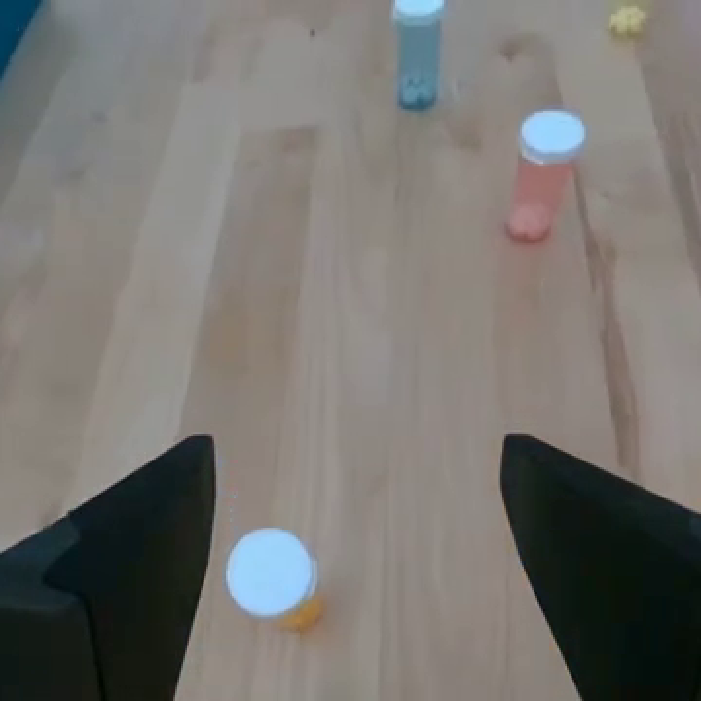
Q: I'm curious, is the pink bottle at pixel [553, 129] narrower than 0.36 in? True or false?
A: False
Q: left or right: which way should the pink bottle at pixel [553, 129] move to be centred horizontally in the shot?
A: left
